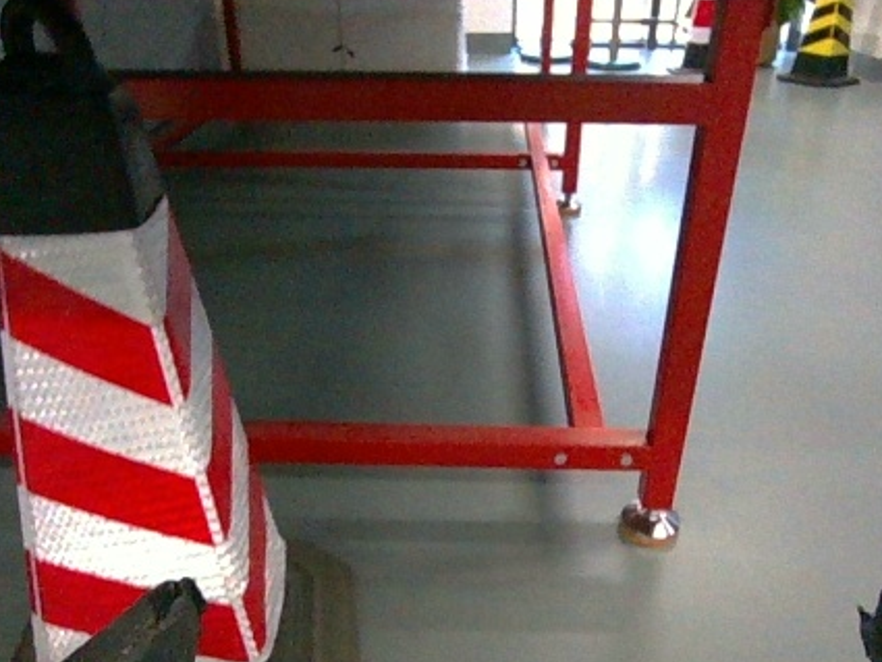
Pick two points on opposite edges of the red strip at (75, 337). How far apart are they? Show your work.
Real size ≈ 5.4 cm
Endpoints: (62, 363), (94, 302)
Size in pixels = √((94 − 62)² + (363 − 302)²) = 69 px
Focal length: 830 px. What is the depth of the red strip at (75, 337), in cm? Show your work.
Distance from the camera = focal length × real size ÷ size in pixels = 830 × 5.4 ÷ 69 = 65.0 cm
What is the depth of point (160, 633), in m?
0.093
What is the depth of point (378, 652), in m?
0.925
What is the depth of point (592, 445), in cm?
102.8
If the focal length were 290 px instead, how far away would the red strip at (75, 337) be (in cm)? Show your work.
Distance from the camera = focal length × real size ÷ size in pixels = 290 × 5.4 ÷ 69 = 22.7 cm
